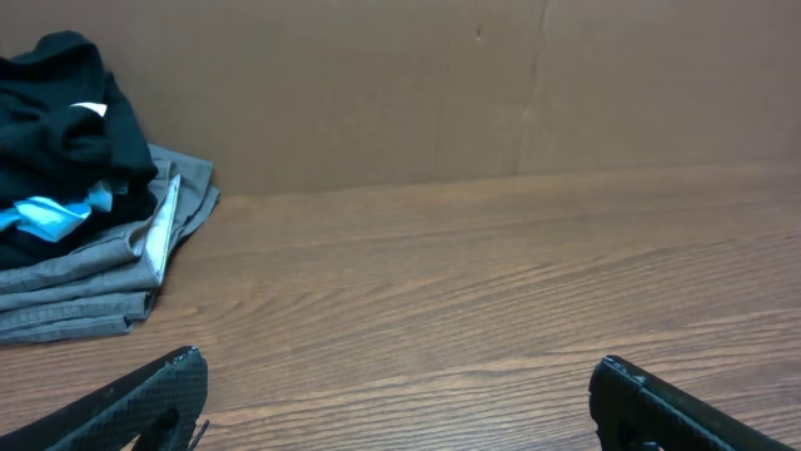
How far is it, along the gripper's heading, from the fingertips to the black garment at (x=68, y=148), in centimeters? Around 24.5 centimeters
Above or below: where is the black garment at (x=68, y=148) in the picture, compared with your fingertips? Above
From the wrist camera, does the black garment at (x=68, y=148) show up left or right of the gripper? Left
